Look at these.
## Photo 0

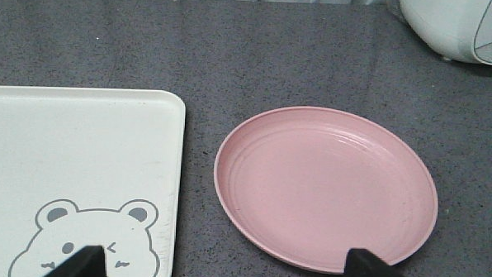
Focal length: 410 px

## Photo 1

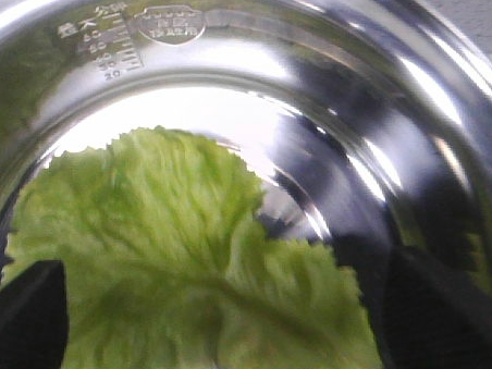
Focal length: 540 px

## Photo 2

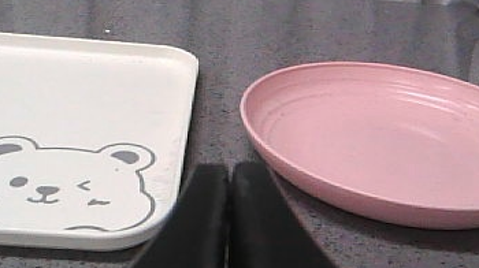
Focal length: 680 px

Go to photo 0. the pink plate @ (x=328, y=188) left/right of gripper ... Right
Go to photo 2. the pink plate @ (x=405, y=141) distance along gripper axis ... 28.9 cm
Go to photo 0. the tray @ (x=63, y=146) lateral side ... Left
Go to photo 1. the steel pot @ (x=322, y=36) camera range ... 20.0 cm
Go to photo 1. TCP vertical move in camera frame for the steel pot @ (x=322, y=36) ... Up
